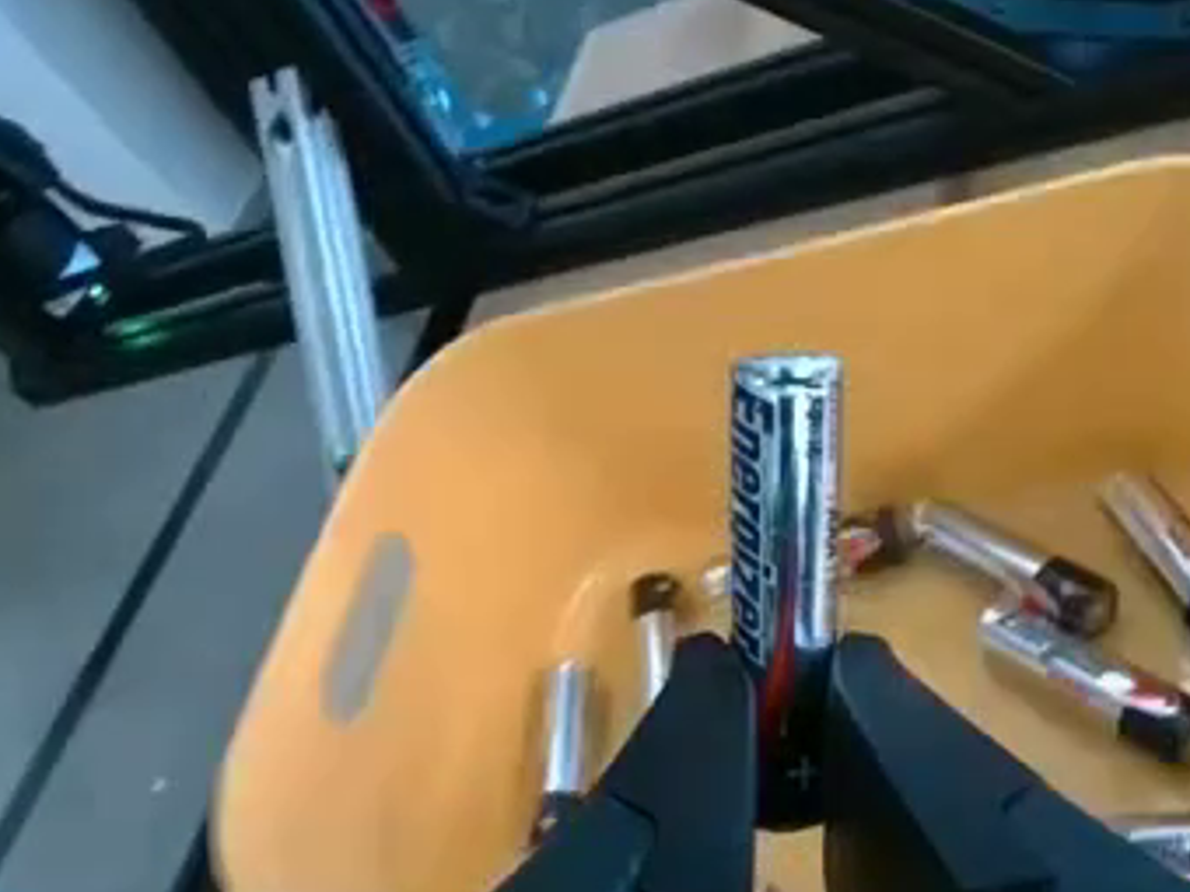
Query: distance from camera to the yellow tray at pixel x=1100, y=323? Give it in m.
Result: 0.236 metres.
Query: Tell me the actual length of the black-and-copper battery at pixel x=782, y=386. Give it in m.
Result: 0.038 metres.
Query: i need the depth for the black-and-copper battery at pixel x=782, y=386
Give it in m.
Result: 0.090 metres.
